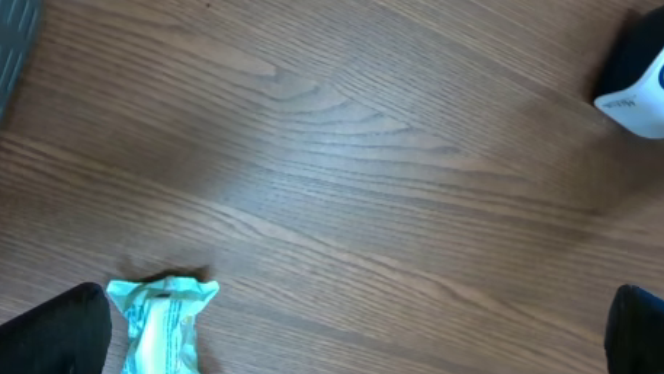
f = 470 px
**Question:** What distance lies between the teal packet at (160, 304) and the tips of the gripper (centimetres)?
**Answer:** 29.2

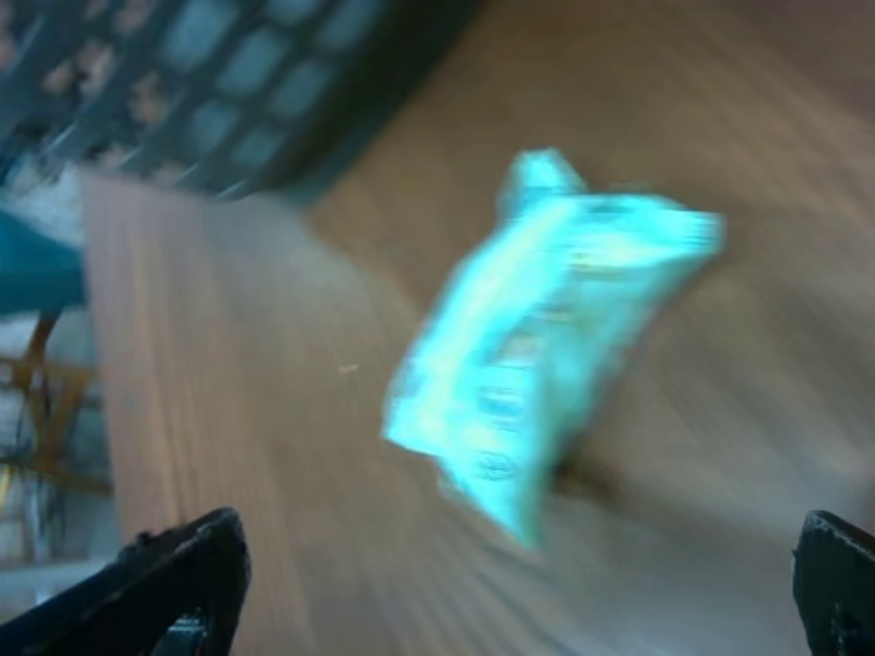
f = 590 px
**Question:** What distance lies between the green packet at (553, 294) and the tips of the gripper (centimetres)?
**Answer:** 8.6

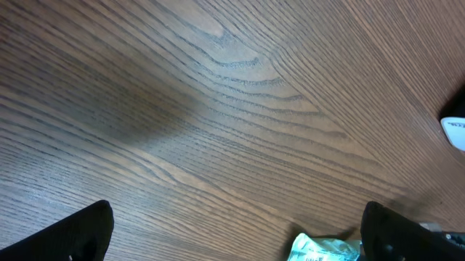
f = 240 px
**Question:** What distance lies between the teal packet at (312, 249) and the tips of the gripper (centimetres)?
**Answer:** 27.4

